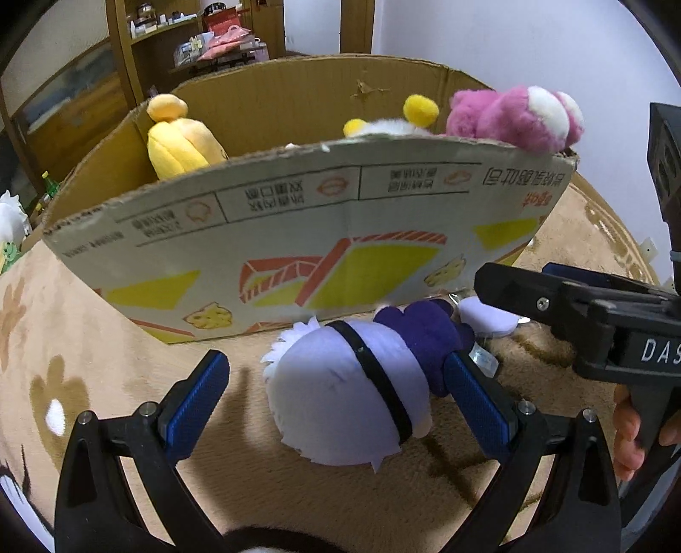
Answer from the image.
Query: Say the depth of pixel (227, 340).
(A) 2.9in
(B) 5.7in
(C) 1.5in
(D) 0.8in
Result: (B) 5.7in
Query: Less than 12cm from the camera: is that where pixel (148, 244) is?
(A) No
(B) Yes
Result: (B) Yes
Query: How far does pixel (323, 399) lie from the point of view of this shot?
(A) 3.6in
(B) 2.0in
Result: (A) 3.6in
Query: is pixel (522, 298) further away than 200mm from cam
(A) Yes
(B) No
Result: (B) No
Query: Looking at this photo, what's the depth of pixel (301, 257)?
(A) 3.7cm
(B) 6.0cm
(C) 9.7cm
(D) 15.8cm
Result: (C) 9.7cm
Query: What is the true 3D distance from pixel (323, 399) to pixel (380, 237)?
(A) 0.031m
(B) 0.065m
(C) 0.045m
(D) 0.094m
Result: (B) 0.065m
